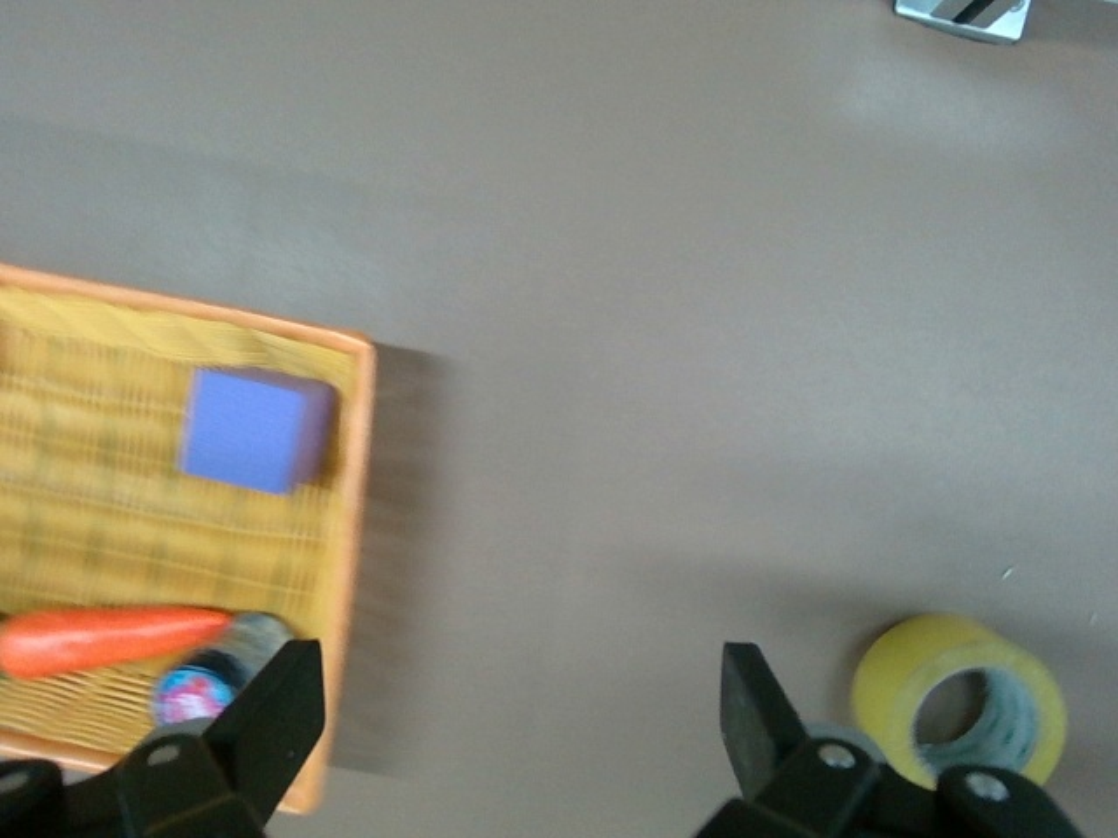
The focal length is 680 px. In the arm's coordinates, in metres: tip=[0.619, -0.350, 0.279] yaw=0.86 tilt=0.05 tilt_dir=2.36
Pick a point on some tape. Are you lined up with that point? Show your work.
Tape: at (1019, 732)
Where the gripper would land: (548, 503)
Offset right in the picture ≈ 0.289 m
Offset up in the picture ≈ -0.144 m
Picture right, in the arm's axes = (cos(yaw), sin(yaw)) = (cos(0.86), sin(0.86)) = (0.652, 0.758)
Picture up, in the arm's axes = (-sin(yaw), cos(yaw)) = (-0.758, 0.652)
Move = offset right * picture right + offset up * picture up = 0.289 * (0.652, 0.758) + (-0.144) * (-0.758, 0.652) = (0.298, 0.125) m
Goal = tip + move = (0.619, -0.350) + (0.298, 0.125) = (0.917, -0.225) m
Distance to move = sqrt(0.298^2 + 0.125^2) = 0.323 m
Lined up (within 0.02 m)? 0.323 >= 0.02, so no
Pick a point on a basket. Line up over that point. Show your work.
Basket: at (107, 524)
Where the gripper would land: (548, 503)
Offset right in the picture ≈ -0.291 m
Offset up in the picture ≈ -0.007 m
Picture right, in the arm's axes = (cos(yaw), sin(yaw)) = (cos(0.86), sin(0.86)) = (0.652, 0.758)
Picture up, in the arm's axes = (-sin(yaw), cos(yaw)) = (-0.758, 0.652)
Move = offset right * picture right + offset up * picture up = -0.291 * (0.652, 0.758) + (-0.007) * (-0.758, 0.652) = (-0.184, -0.225) m
Goal = tip + move = (0.619, -0.350) + (-0.184, -0.225) = (0.435, -0.575) m
Distance to move = sqrt((-0.184)^2 + (-0.225)^2) = 0.291 m
Lined up already (within 0.02 m)? 0.291 >= 0.02, so no
